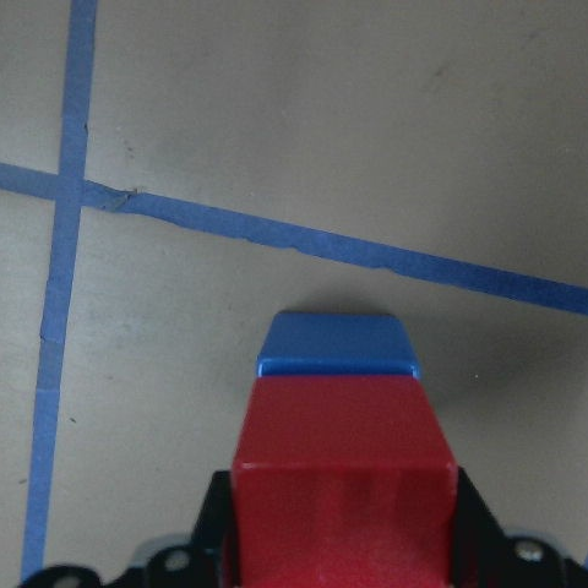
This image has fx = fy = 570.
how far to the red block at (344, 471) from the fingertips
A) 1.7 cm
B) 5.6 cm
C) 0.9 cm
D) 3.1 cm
D) 3.1 cm
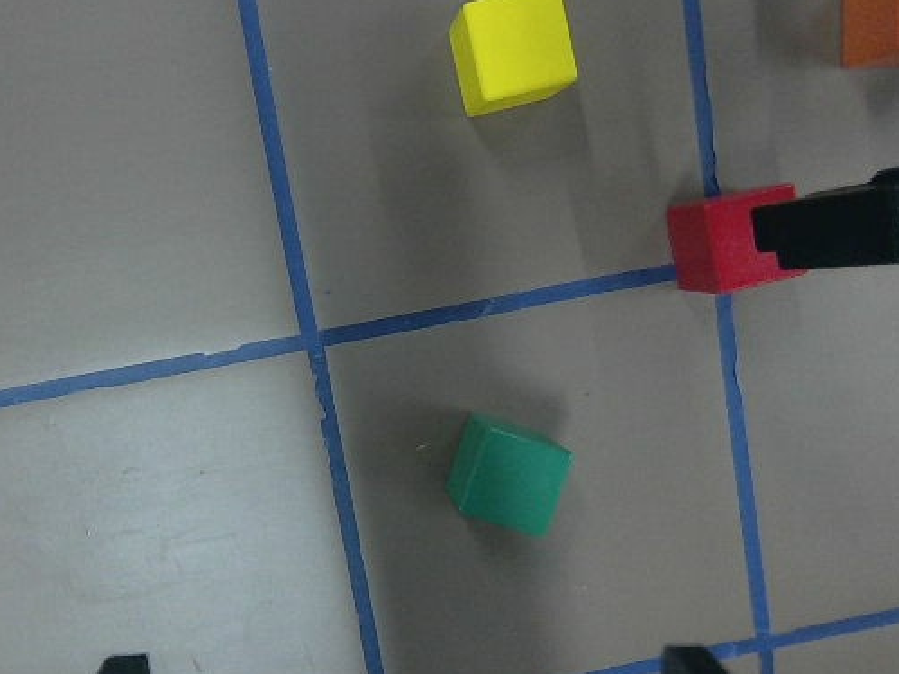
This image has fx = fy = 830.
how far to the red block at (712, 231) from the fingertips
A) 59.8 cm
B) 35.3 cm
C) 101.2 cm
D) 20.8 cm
B) 35.3 cm
